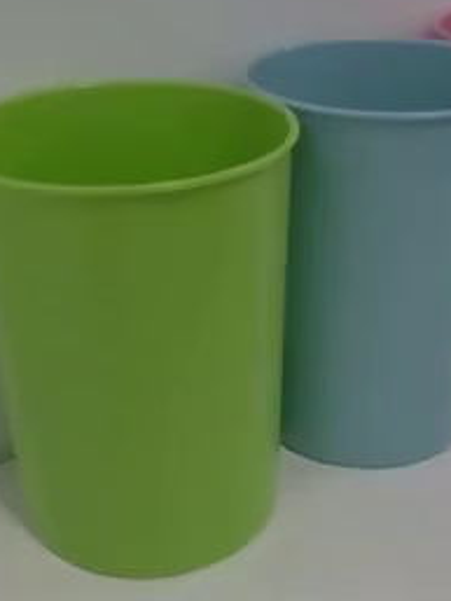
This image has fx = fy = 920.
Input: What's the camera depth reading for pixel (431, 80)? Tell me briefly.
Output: I'd say 59.5cm.
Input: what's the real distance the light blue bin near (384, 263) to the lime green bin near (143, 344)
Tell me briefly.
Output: Around 15.3cm, point to point.
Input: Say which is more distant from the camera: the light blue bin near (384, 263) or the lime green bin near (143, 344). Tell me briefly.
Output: The light blue bin, by depth.
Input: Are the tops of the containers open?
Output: Yes, they are open.
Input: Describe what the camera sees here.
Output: Two round, open-topped plastic bins stand side by side on a pale surface, with a light wall behind them. The one in front on the left is lime green, and the one behind it on the right is a muted blue. A bit of something pink shows at the top right corner.
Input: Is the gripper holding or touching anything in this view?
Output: No gripper or held object is visible.
